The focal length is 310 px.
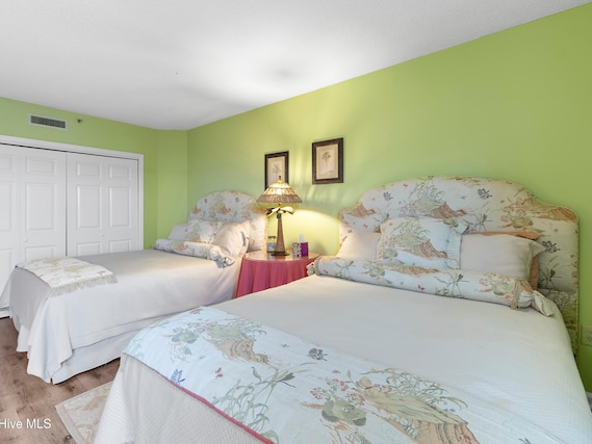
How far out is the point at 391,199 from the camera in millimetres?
2449

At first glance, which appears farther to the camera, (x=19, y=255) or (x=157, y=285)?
(x=19, y=255)

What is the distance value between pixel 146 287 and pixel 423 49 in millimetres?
2728

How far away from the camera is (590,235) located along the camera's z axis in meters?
1.81

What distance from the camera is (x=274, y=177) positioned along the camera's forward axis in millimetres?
3341

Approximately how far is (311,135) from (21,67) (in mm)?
2464

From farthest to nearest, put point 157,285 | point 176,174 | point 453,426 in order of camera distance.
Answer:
point 176,174 > point 157,285 > point 453,426

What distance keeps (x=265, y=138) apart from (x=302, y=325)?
8.50 ft

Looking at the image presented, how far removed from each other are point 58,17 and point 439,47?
2.49m

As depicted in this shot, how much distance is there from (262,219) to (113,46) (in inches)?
76.4

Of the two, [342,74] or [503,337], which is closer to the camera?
[503,337]

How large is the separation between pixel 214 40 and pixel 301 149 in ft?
4.26

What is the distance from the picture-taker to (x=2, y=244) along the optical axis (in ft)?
10.3

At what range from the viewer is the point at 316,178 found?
3.00m

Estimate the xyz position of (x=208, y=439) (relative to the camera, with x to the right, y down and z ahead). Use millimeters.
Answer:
(-227, 562, 796)

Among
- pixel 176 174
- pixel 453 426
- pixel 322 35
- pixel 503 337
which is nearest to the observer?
pixel 453 426

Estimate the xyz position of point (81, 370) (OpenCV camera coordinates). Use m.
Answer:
(-1.48, 1.02, 2.10)

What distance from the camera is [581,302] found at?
6.08 feet

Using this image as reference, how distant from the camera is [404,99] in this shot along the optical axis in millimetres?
2475

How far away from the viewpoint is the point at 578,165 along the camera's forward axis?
6.04 feet

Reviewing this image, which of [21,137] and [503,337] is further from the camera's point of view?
[21,137]

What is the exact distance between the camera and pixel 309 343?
1.01 meters

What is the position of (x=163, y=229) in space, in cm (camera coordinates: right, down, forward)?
(-190, 10, 441)
